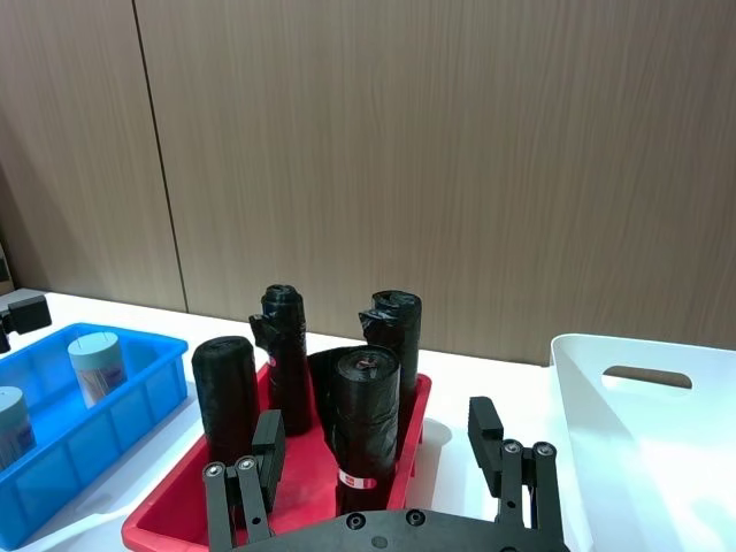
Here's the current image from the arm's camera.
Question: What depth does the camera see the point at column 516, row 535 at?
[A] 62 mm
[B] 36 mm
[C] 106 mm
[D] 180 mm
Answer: [C]

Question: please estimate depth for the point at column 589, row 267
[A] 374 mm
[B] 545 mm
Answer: [B]

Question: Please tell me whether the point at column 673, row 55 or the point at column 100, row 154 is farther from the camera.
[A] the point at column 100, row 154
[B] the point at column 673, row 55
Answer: [A]

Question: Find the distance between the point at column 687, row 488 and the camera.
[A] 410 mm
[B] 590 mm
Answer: [A]

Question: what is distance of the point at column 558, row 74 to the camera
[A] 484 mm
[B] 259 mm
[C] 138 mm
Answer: [A]

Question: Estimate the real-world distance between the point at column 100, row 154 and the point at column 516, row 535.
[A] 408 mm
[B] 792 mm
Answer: [B]

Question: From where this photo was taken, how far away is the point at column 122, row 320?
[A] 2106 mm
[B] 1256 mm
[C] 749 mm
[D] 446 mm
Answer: [C]

